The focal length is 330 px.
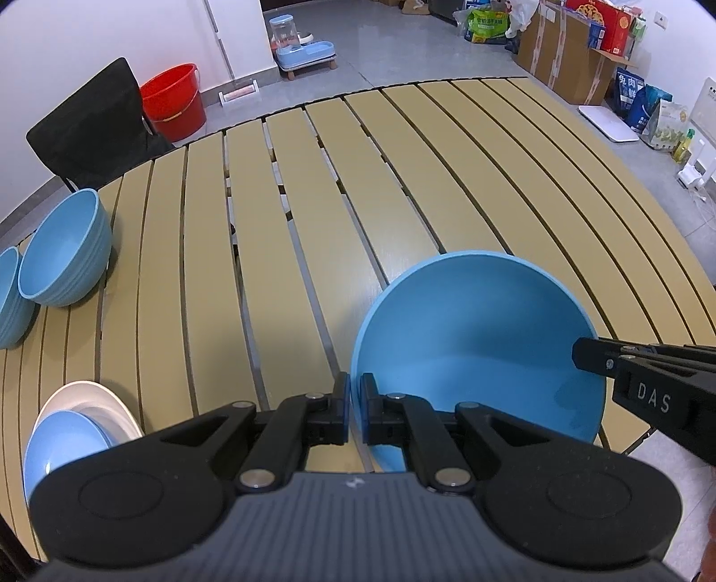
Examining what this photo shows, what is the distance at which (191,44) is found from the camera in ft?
3.500

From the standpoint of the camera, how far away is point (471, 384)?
21.0 centimetres

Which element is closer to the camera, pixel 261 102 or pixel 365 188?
pixel 365 188

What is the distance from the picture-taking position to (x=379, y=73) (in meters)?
1.401

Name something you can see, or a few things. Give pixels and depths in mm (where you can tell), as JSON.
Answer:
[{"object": "bowls", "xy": [62, 250]}, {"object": "slatted tan table", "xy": [286, 233], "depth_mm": 307}, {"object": "large smooth blue plastic bowl", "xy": [479, 340], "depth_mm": 206}]

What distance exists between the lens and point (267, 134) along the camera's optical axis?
395 millimetres

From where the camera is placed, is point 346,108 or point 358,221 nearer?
point 358,221

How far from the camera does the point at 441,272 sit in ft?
0.610

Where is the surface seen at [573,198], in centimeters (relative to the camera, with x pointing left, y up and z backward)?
(-24.0, 11.3, -30.8)

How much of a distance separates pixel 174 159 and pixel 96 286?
210 millimetres

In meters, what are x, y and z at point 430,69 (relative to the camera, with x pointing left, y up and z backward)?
(-0.374, 1.202, -1.417)

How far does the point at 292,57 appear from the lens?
1.330 meters

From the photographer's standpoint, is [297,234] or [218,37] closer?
[297,234]

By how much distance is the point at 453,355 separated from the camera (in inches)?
8.32

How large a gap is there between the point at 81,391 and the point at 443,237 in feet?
1.208

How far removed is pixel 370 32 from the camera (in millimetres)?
1763

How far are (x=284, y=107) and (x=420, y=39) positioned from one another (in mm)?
1175

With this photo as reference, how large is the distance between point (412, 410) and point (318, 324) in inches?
6.88
